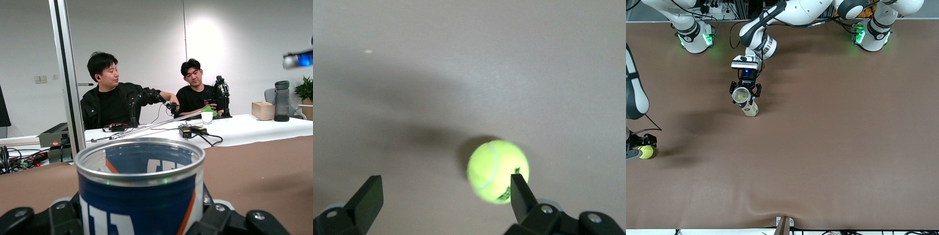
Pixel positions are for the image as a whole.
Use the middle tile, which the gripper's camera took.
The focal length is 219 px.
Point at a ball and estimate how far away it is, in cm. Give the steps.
Location: (496, 170)
Edges: (476, 193), (518, 147)
Size in the image = sqrt((518 - 476)^2 + (193 - 147)^2) = 62 px
True size: about 6.7 cm
Distance = focal length * true size / size in the image = 219 * 6.7 / 62 = 23.7 cm
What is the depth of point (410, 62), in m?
0.26
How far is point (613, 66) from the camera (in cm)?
28.2
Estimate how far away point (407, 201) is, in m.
0.27
